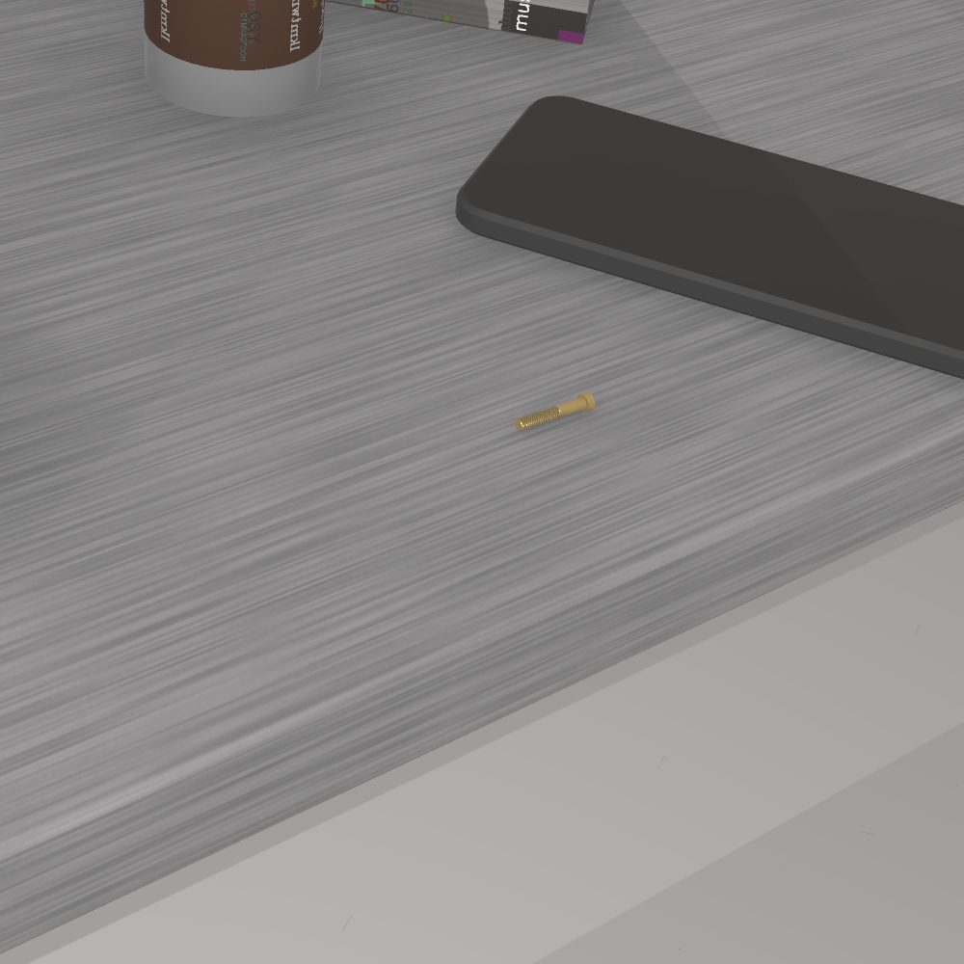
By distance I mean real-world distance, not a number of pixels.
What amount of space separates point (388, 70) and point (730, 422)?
0.621ft

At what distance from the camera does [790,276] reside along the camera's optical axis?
1.644 ft

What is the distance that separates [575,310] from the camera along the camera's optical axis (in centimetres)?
49.3

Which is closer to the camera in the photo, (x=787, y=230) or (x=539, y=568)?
(x=539, y=568)

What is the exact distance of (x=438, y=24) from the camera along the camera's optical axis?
0.61m

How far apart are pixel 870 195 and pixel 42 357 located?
0.24 meters

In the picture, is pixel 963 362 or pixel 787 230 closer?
pixel 963 362

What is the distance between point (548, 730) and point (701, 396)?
116.9 cm

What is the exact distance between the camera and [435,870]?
1.49m

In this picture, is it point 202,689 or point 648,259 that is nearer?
point 202,689

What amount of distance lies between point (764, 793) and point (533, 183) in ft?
3.73

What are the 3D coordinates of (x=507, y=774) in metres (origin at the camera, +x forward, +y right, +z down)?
(1.571, 0.021, 0.242)

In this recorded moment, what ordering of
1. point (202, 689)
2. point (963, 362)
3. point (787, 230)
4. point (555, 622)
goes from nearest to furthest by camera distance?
1. point (202, 689)
2. point (555, 622)
3. point (963, 362)
4. point (787, 230)

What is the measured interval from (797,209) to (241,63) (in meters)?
0.16

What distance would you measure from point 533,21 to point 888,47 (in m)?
0.12

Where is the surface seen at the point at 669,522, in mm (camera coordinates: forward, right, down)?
(430, 42, 9)

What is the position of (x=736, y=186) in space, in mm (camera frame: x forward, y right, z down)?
(535, 72, -83)

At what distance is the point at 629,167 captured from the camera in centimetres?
53.7

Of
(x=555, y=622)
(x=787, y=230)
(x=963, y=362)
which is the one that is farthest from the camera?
(x=787, y=230)

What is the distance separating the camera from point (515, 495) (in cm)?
43.1

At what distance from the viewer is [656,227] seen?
51.3 cm

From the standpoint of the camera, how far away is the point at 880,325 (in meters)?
0.49

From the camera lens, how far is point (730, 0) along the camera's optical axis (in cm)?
65.2
